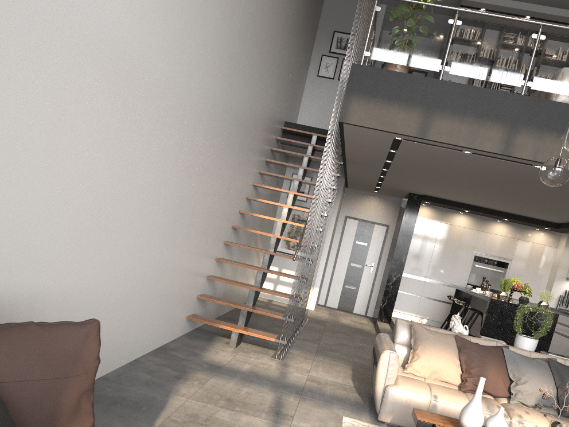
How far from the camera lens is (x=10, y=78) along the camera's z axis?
7.68 feet

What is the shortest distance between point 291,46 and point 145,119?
5.00 m

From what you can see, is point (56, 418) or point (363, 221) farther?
point (363, 221)

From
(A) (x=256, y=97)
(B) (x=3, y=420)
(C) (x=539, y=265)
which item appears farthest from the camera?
(C) (x=539, y=265)

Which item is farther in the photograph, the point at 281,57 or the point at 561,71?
the point at 281,57

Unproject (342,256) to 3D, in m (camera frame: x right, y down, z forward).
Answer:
(1.29, 0.95, 11.13)

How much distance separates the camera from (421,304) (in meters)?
9.82

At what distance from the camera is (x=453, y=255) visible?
9807 mm

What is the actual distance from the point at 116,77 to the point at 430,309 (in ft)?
26.6

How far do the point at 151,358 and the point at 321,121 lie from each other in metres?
6.82

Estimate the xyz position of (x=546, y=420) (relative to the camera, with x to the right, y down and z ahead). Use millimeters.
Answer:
(2147, 1679, 3895)

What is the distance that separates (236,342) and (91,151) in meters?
3.05

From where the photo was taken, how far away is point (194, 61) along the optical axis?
14.5ft

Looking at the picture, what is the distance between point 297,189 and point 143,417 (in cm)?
499

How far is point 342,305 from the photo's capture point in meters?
11.1

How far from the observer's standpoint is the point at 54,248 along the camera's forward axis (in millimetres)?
2856

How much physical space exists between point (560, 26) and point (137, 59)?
4.22 meters

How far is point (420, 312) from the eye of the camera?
981 cm

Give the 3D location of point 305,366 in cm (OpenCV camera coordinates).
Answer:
(23, 168, 539)

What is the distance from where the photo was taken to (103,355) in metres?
3.69

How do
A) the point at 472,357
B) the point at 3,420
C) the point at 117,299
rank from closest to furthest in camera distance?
1. the point at 3,420
2. the point at 117,299
3. the point at 472,357

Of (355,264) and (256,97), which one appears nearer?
(256,97)

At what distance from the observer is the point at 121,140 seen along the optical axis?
135 inches
